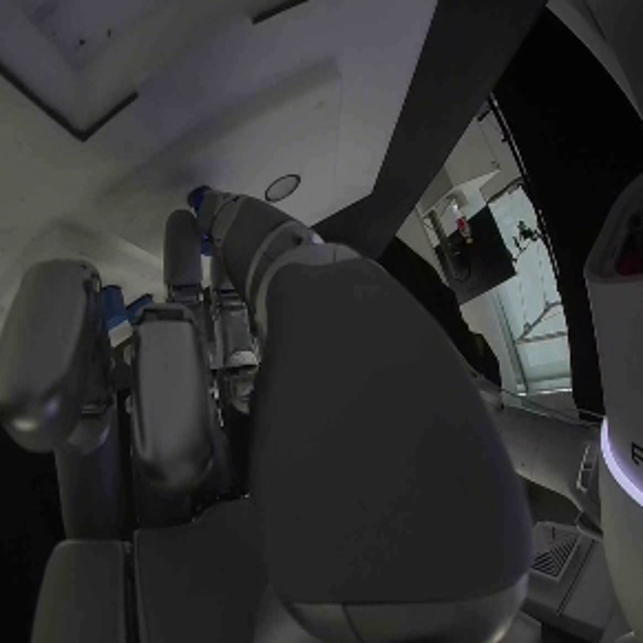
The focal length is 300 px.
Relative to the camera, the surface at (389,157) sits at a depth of 21 cm.
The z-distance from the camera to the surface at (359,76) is 12 cm.
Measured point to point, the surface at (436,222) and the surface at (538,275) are 230 cm apart.
